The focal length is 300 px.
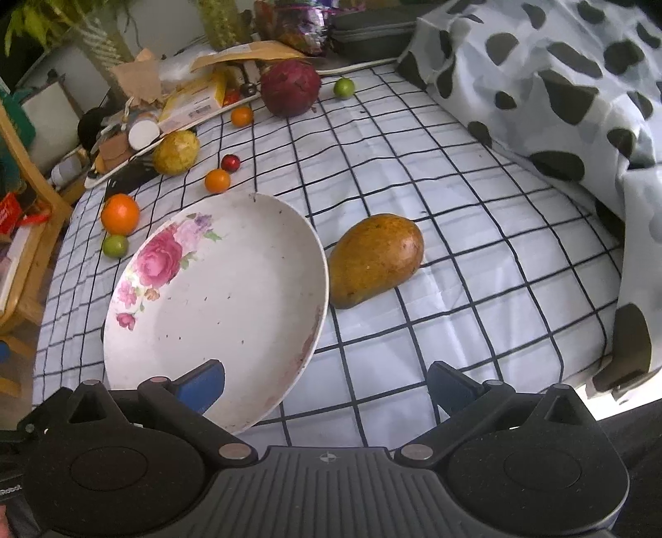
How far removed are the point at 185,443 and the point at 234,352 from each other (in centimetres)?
15.9

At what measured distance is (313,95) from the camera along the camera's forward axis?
0.318 meters

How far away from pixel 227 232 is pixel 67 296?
0.271m

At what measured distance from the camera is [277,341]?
206 millimetres

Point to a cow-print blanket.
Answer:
(557, 82)

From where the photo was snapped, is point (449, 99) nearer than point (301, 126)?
Yes

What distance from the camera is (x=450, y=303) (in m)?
0.194

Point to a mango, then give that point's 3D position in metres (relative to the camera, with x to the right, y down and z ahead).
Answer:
[374, 258], at (0.029, -0.019, 0.189)

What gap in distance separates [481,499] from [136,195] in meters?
0.464

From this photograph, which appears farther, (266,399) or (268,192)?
(268,192)

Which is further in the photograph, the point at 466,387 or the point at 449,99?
the point at 449,99

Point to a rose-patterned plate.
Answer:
[214, 306]

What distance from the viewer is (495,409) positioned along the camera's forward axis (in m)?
0.070

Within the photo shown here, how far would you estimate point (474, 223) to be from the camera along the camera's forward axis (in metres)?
0.216

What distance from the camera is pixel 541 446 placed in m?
0.049

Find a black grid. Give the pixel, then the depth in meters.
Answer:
(435, 207), 0.231 meters

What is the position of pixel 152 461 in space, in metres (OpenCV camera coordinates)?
(-0.035, 0.034, 0.047)

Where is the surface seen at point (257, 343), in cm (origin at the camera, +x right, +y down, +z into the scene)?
(-4.8, 3.8, 21.0)

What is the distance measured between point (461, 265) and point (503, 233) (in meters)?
0.047

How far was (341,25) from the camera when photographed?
32.6cm

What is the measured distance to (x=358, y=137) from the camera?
0.958 feet
